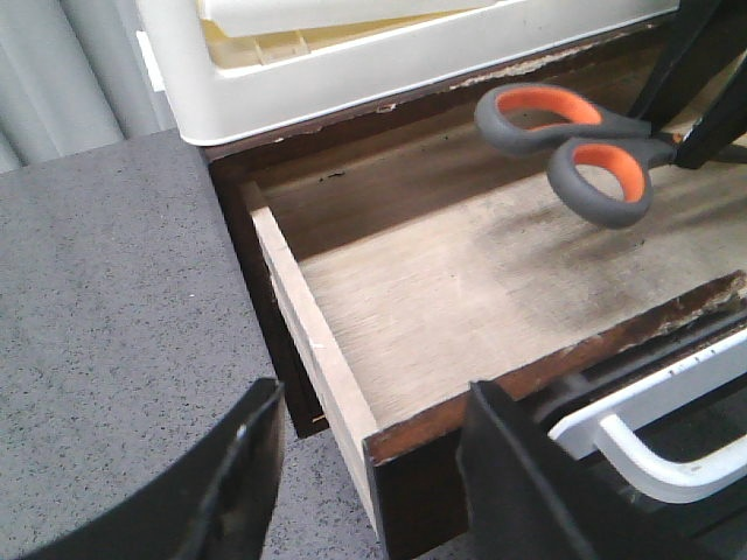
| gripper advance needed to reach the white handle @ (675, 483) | 0.040m. |
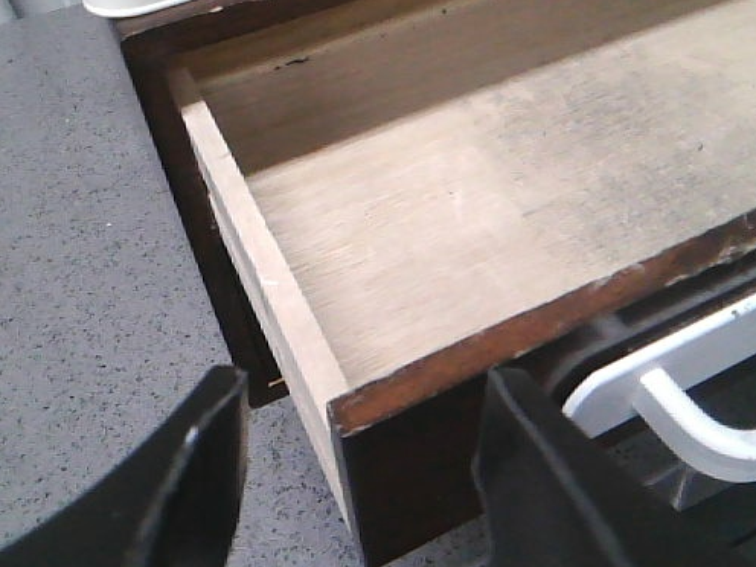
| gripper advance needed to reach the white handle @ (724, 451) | 0.044m. |
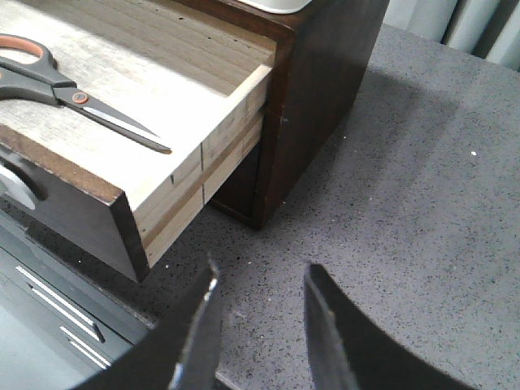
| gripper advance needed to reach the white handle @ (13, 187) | 0.083m. |
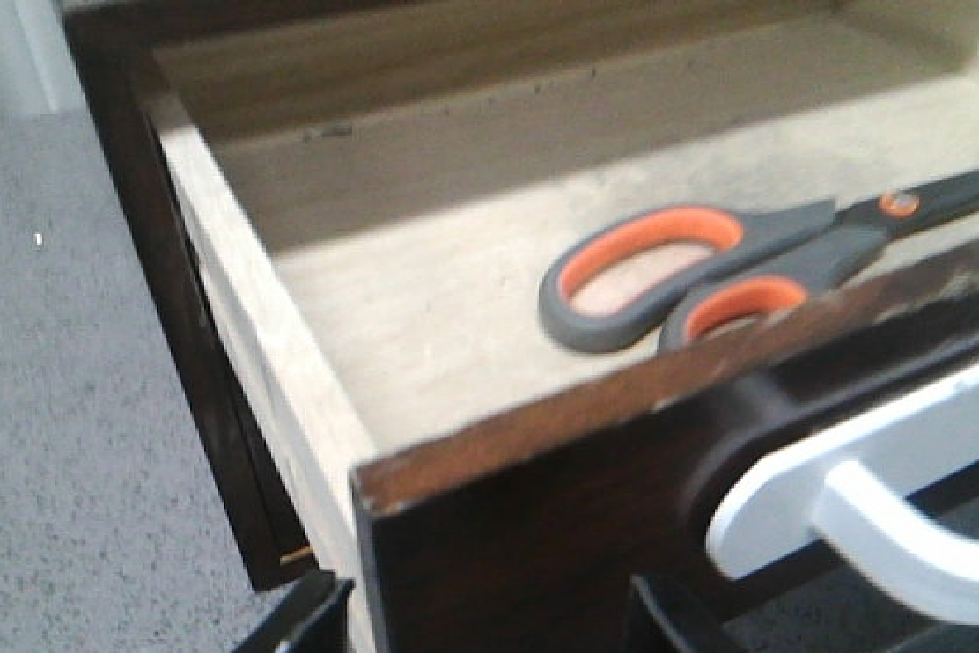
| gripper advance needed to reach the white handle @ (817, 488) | 0.032m. |
